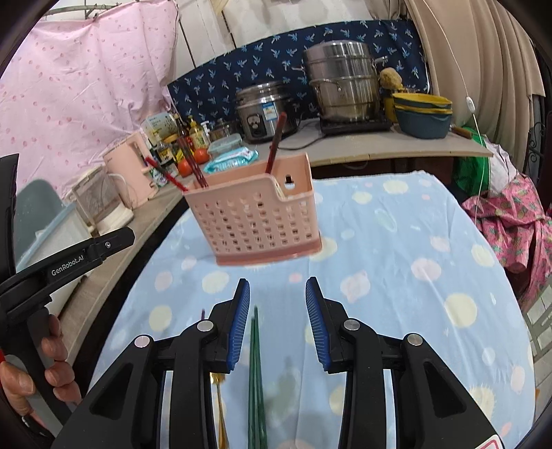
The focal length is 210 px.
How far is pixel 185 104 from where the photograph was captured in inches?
41.27

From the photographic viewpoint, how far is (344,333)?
72 millimetres

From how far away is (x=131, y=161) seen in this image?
0.581 meters

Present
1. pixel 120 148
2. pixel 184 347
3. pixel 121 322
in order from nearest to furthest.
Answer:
pixel 184 347
pixel 121 322
pixel 120 148

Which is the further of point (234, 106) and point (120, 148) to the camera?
point (234, 106)

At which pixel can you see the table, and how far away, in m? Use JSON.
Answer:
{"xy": [397, 242], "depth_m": 0.304}

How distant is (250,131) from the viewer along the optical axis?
2.749 feet

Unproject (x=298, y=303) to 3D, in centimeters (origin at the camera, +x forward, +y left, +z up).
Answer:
(27.1, -2.8, -9.4)

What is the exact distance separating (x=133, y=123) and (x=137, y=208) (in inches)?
22.44

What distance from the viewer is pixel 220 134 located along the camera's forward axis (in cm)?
100.6

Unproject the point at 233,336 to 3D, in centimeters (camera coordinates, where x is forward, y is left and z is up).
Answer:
(7.5, 1.7, -4.0)

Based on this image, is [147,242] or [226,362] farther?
[147,242]

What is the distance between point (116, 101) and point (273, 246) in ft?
3.481

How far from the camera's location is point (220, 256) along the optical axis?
0.355 meters

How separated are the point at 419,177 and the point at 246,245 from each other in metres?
0.448

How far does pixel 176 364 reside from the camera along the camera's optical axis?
5.4cm

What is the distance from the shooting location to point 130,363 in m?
0.050

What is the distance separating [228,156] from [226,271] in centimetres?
48.0
